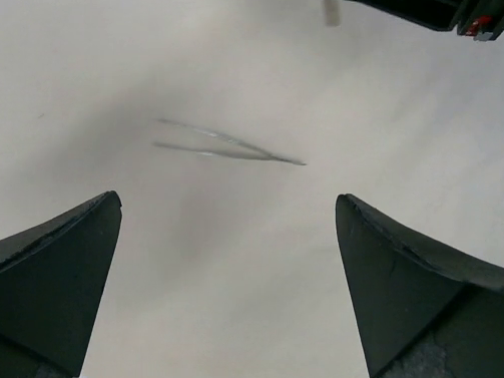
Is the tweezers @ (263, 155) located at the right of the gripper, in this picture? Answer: yes
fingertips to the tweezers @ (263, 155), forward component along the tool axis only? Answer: About 5.6 in along the axis.
